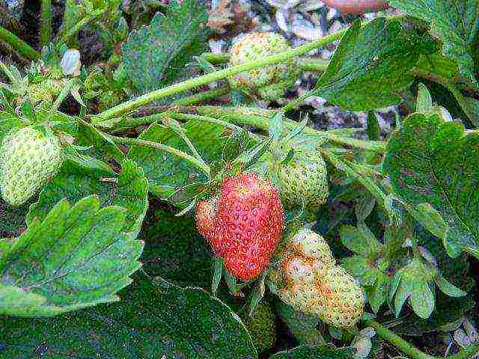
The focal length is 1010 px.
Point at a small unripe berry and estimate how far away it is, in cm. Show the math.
Pixel: (266, 75)
Endpoints: (245, 36), (281, 96)
Span in the image = √((281 - 245)² + (96 - 36)²) = 70 px
True span ≈ 2.5 cm
Depth = focal length × true span / span in the image = 1010 × 2.5 / 70 = 36.1 cm
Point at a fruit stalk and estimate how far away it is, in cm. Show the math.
Pixel: (219, 75)
Endpoints: (100, 114), (401, 15)
Span in the image = √((401 - 100)² + (114 - 15)²) = 317 px
True span ≈ 10.5 cm
Depth = focal length × true span / span in the image = 1010 × 10.5 / 317 = 33.5 cm
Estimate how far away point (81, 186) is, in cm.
32.0
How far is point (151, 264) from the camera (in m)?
0.354
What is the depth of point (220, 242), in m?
0.310
